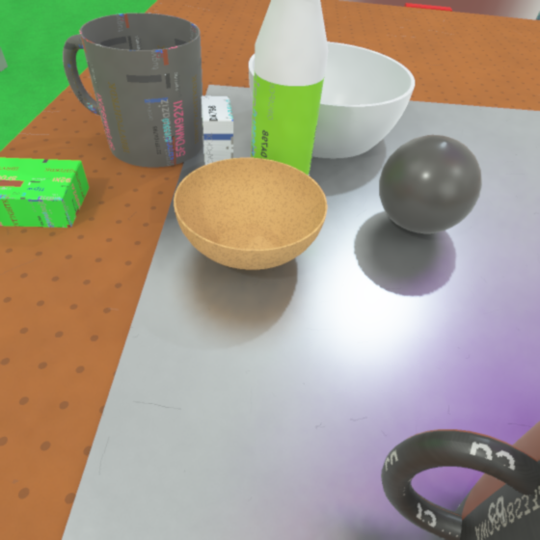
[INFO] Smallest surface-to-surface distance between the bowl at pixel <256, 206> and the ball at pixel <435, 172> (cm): 4.7
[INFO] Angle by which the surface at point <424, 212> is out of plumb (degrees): 1
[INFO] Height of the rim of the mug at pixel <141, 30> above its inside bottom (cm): 8.4
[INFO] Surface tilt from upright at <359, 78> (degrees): 16
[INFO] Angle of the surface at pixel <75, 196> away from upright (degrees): 0
